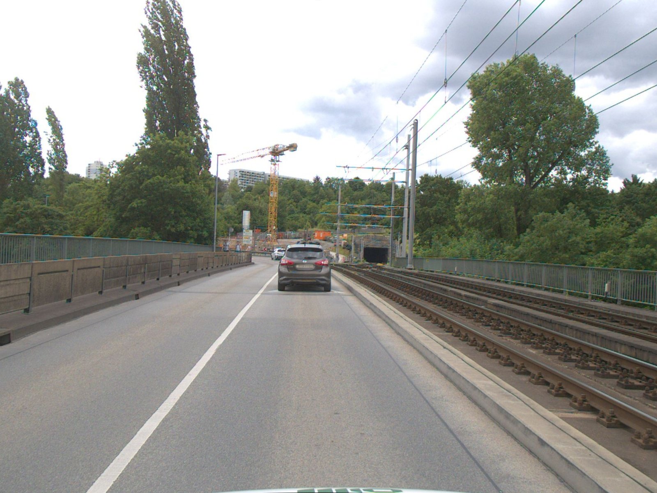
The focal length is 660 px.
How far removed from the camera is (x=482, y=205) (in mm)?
78721

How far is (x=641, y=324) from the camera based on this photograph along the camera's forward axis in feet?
48.3

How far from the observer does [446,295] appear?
66.7 feet

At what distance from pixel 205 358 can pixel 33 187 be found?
70.4 m

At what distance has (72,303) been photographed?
13.0 metres

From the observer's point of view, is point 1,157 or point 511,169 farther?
point 511,169

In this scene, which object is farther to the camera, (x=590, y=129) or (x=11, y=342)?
(x=590, y=129)

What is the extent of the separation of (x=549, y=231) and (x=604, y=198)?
55.9 ft

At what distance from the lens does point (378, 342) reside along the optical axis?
10.4 meters

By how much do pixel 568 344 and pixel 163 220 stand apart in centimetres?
4734

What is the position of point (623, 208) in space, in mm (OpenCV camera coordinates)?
(35064, -4334, 79591)

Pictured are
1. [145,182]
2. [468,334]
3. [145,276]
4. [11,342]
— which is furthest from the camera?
[145,182]

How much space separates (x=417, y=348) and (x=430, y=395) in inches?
121

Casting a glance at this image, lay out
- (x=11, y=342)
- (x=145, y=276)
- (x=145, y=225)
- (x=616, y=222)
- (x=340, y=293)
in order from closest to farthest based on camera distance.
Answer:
(x=11, y=342)
(x=145, y=276)
(x=340, y=293)
(x=145, y=225)
(x=616, y=222)

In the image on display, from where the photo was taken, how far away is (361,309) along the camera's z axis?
51.6 feet

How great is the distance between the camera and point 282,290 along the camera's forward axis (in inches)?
849

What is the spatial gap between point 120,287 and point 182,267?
27.1 feet

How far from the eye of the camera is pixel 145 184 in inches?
2065

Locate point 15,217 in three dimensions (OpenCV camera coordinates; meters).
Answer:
(-29.02, -2.58, 60.89)

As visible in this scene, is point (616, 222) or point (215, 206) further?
point (616, 222)

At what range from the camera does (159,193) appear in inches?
2078

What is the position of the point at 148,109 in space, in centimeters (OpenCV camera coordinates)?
(-1892, -1364, 6899)

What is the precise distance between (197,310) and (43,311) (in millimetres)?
3785
